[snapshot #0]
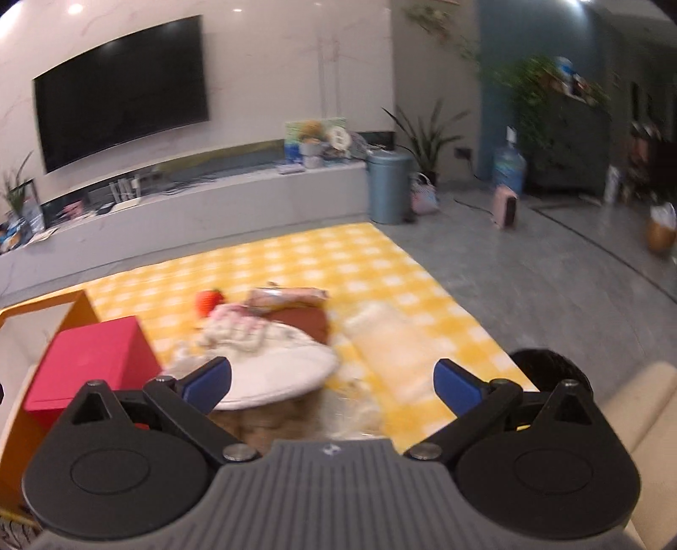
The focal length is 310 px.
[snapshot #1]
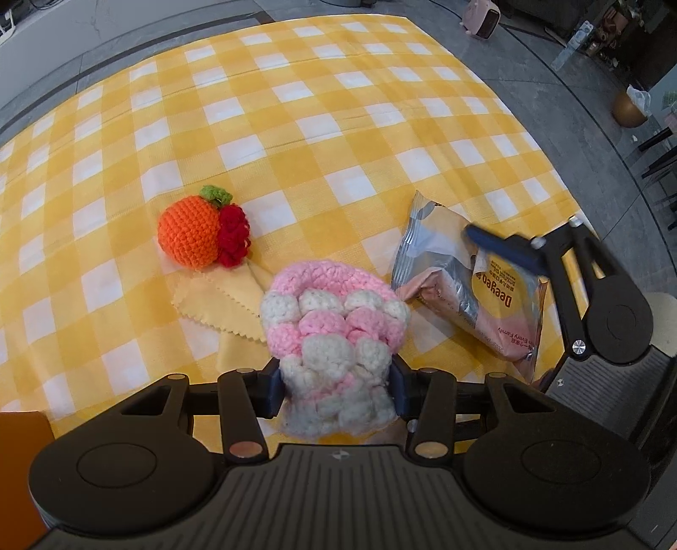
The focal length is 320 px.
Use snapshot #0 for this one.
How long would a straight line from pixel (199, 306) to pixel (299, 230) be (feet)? Pixel (199, 306) and pixel (299, 230) sit about 4.3 feet from each other.
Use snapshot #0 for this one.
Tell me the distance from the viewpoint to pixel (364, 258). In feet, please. Seen from the camera, pixel (364, 258) lies at a depth of 1.8 feet.
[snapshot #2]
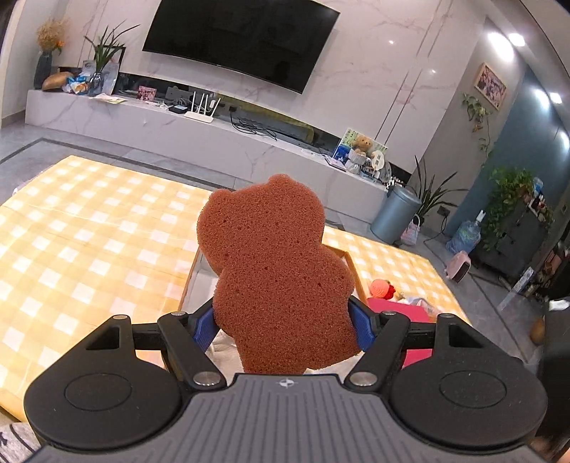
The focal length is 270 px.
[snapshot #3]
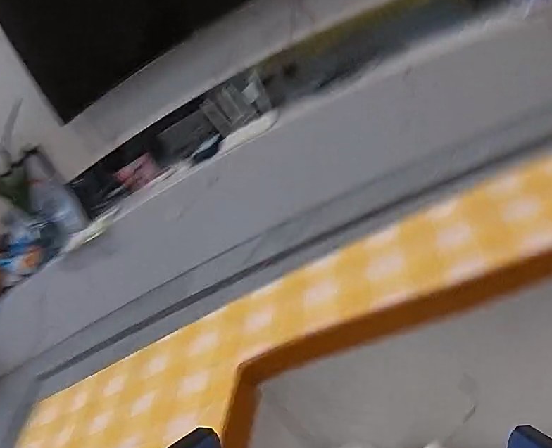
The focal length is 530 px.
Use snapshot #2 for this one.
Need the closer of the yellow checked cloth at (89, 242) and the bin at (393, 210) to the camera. Between the yellow checked cloth at (89, 242) and the bin at (393, 210), the lens is nearest to the yellow checked cloth.
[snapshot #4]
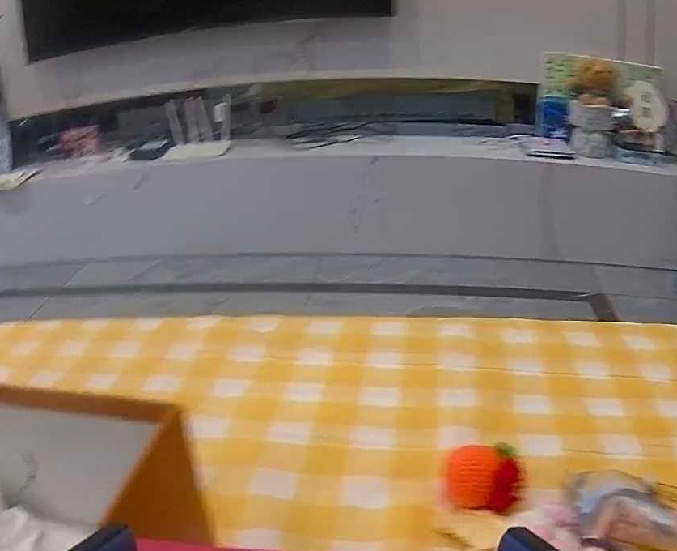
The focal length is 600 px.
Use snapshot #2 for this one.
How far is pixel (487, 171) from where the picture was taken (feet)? The picture puts pixel (487, 171) at a depth of 6.7 feet.
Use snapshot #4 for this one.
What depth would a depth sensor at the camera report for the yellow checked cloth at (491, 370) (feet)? The distance between the lens and the yellow checked cloth at (491, 370) is 1.6 feet.
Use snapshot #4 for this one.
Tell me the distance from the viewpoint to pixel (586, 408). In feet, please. The distance between the camera and pixel (586, 408) comes out to 1.4 feet.
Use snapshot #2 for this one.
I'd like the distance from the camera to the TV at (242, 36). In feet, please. The camera sees the TV at (242, 36) at a depth of 4.3 feet.
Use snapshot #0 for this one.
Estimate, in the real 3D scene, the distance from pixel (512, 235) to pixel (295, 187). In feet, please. Taking depth into account, pixel (512, 235) and pixel (295, 187) are 4.1 feet apart.
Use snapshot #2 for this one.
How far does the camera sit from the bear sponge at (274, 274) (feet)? The estimated depth of the bear sponge at (274, 274) from the camera is 0.4 feet.
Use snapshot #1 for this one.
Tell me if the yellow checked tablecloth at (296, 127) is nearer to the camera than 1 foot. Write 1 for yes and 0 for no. 1
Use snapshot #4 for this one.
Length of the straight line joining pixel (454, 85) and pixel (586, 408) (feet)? Pixel (454, 85) and pixel (586, 408) sit about 4.9 feet from each other.
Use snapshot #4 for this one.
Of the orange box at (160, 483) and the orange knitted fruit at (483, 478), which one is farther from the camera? Of the two, the orange knitted fruit at (483, 478) and the orange box at (160, 483), the farther is the orange knitted fruit.
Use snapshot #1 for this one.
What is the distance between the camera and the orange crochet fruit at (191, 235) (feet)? The orange crochet fruit at (191, 235) has a depth from the camera of 0.5 feet.
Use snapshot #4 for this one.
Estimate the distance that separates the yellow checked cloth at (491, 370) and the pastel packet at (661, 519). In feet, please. A straight line from the yellow checked cloth at (491, 370) to the pastel packet at (661, 519) would be 0.7 feet long.
